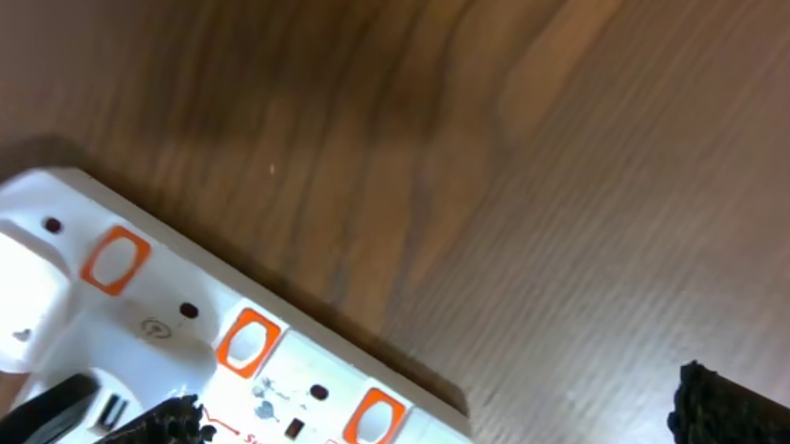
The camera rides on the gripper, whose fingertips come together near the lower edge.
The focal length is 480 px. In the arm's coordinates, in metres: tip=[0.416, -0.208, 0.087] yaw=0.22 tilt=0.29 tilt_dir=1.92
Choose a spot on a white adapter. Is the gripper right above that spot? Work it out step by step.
White adapter: pixel (3, 289)
Where the gripper would land: (427, 304)
Error right in the picture ≈ -0.146 m
Error up in the picture ≈ 0.011 m
Picture right, in the arm's axes = (cos(yaw), sin(yaw)) = (cos(0.22), sin(0.22)) = (0.976, 0.218)
Picture up, in the arm's axes = (-sin(yaw), cos(yaw)) = (-0.218, 0.976)
Move = error right × picture right + error up × picture up = -0.146 × (0.976, 0.218) + 0.011 × (-0.218, 0.976) = (-0.145, -0.021) m
Target = tip + move = (0.416, -0.208) + (-0.145, -0.021) = (0.271, -0.229) m
Distance to move = √((-0.145)² + (-0.021)²) = 0.147 m
Lined up (within 0.02 m)? 0.147 ≥ 0.02, so no
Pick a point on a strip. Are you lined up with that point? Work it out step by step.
Strip: pixel (268, 363)
Where the gripper would land: (427, 304)
Error right in the picture ≈ -0.057 m
Error up in the picture ≈ -0.017 m
Picture right, in the arm's axes = (cos(yaw), sin(yaw)) = (cos(0.22), sin(0.22)) = (0.976, 0.218)
Picture up, in the arm's axes = (-sin(yaw), cos(yaw)) = (-0.218, 0.976)
Move = error right × picture right + error up × picture up = -0.057 × (0.976, 0.218) + (-0.017) × (-0.218, 0.976) = (-0.052, -0.029) m
Target = tip + move = (0.416, -0.208) + (-0.052, -0.029) = (0.364, -0.237) m
Distance to move = √((-0.052)² + (-0.029)²) = 0.060 m
Lined up (within 0.02 m)? 0.060 ≥ 0.02, so no
